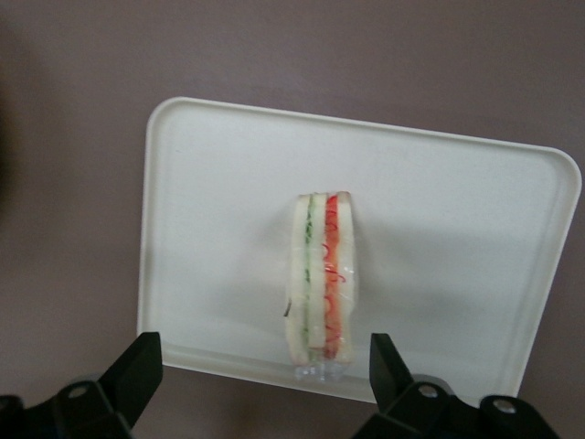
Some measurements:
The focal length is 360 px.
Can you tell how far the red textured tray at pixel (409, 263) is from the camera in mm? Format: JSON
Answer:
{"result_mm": null}
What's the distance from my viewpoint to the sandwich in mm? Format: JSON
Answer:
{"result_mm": 281}
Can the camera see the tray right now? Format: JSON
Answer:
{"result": true}
